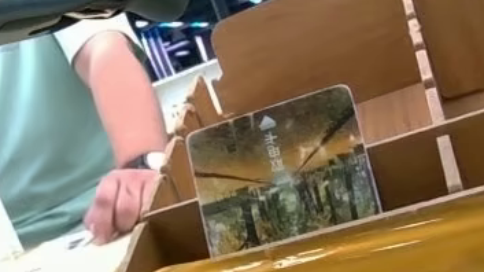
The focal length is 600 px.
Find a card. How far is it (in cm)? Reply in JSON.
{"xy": [284, 182], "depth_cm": 17.6}
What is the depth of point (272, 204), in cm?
17.6
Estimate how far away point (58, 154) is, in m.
0.95
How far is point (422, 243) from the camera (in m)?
0.14
